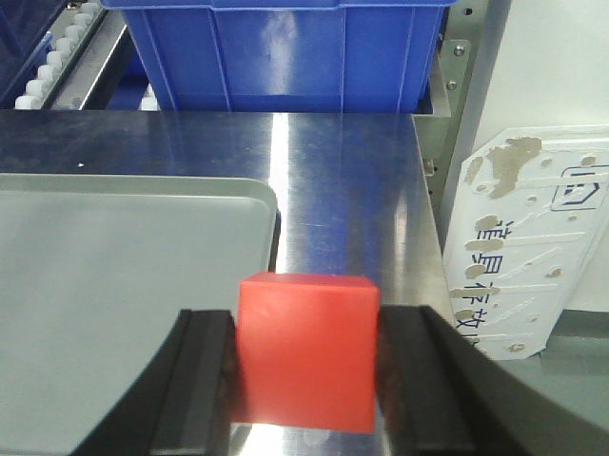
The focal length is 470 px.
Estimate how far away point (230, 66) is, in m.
0.53
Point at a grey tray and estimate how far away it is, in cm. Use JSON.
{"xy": [107, 254], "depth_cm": 39.0}
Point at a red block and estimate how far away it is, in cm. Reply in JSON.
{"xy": [305, 327], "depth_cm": 10.5}
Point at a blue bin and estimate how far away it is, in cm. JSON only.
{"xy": [292, 56], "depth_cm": 51.8}
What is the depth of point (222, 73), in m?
0.54
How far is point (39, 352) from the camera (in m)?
0.32
